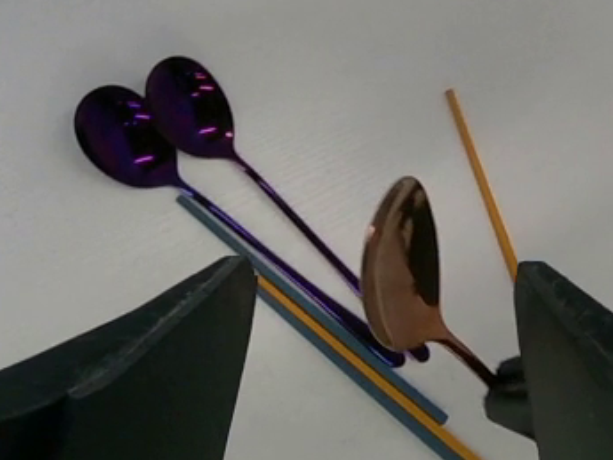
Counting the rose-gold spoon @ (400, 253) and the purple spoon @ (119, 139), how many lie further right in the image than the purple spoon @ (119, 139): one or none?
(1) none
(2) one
(2)
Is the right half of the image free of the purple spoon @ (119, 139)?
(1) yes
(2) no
(1)
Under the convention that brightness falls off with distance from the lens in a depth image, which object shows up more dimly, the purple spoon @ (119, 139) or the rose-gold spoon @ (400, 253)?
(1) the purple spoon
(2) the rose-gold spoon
(1)
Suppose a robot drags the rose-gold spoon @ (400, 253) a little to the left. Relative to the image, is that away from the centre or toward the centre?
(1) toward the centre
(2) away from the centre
(1)
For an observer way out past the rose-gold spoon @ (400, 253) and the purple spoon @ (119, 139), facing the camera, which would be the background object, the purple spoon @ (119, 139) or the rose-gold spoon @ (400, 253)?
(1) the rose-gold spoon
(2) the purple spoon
(1)
